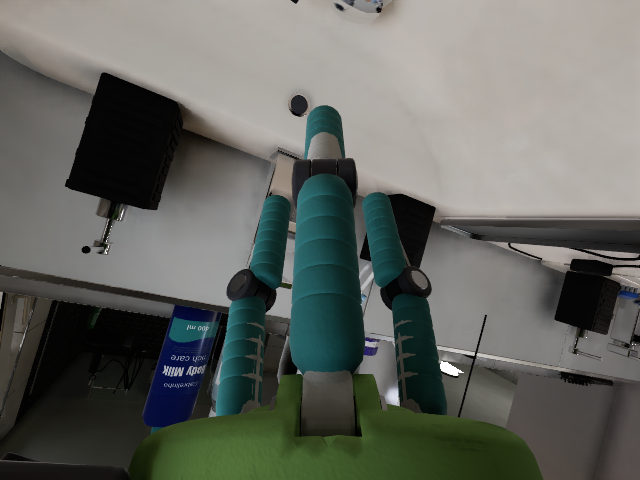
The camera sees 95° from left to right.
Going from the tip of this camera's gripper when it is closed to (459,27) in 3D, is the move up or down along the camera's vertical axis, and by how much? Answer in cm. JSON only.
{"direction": "up", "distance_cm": 15.9}

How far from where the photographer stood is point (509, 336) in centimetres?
67.7

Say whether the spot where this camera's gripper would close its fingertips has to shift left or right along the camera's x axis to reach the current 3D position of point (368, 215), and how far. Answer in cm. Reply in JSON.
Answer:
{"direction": "right", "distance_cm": 2.0}

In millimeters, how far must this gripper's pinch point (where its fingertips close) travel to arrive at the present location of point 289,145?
239

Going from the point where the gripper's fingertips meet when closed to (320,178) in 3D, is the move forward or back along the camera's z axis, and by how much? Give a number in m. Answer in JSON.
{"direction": "back", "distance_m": 0.062}

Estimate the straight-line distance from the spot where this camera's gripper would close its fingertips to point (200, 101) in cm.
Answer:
24.3

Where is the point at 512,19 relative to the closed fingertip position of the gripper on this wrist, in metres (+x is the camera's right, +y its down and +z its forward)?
(0.144, -0.149, 0.094)

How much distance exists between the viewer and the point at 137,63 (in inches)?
10.90

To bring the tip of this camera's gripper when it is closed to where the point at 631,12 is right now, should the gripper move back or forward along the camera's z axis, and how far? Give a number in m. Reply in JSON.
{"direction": "forward", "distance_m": 0.056}

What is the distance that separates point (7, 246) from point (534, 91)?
0.59 metres

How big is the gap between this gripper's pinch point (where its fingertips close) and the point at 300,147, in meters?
0.23

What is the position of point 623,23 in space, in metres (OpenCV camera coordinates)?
(0.200, -0.143, 0.195)

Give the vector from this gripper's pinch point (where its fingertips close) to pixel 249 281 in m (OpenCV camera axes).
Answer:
(-0.030, 0.035, -0.019)

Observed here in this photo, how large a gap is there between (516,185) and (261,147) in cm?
31.5

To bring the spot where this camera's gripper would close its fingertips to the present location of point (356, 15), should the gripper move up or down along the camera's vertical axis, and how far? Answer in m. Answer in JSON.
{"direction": "up", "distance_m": 0.165}

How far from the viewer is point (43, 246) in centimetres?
36.2

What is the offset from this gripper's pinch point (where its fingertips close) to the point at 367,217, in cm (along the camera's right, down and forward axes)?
(1.9, 0.9, 0.6)

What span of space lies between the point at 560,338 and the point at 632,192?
66.2 centimetres

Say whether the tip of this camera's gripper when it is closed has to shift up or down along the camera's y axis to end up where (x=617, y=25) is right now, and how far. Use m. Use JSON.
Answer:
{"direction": "up", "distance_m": 0.124}

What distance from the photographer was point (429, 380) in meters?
0.09
